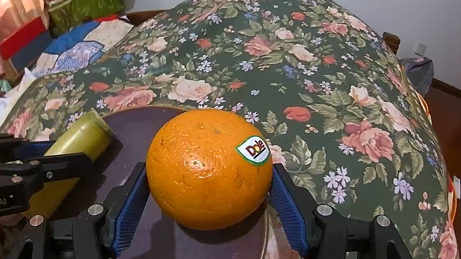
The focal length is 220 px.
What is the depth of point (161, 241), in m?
0.12
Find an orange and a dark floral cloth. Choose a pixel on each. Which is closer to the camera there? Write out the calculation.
Orange: pixel (209, 165), depth ≈ 8.5 cm
Dark floral cloth: pixel (275, 55), depth ≈ 29.2 cm
Comparison: 8.5 < 29.2
Closer to the camera: orange
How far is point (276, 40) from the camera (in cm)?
33.7
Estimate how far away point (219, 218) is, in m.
0.09
